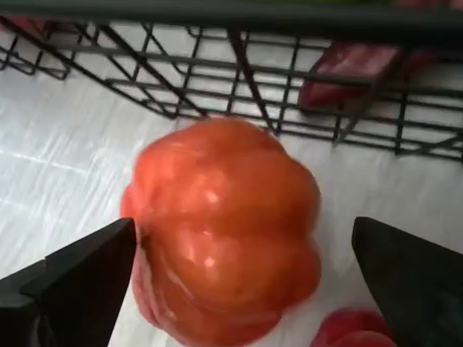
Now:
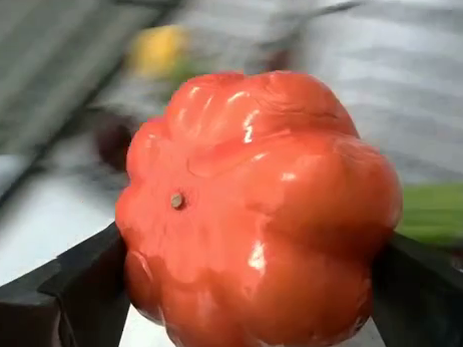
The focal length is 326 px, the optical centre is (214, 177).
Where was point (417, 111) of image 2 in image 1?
out of view
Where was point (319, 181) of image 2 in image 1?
moved
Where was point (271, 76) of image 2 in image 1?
moved
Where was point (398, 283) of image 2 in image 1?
on the gripper
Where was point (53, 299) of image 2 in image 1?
on the gripper
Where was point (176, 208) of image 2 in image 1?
moved
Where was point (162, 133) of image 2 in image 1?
moved
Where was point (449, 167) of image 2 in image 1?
out of view
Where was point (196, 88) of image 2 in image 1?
moved
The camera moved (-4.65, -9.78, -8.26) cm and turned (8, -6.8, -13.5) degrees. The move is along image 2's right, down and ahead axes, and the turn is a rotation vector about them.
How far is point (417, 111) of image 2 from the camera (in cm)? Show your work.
Same point in image 1: out of view, so can't triangulate
Depth: about 31.1 cm
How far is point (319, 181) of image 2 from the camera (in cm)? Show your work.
Same point in image 1: it moved, so can't triangulate
Depth: about 6.4 cm
